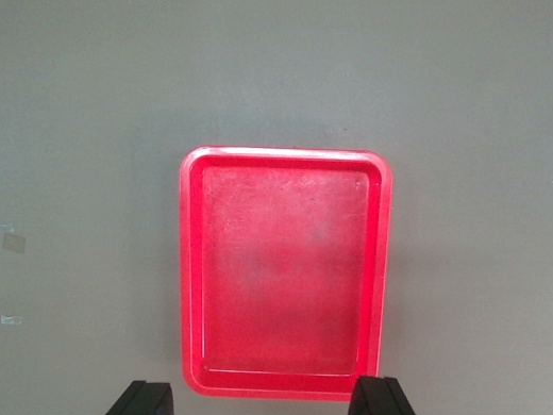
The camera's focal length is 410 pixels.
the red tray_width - 26 centimeters
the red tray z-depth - 55 centimeters
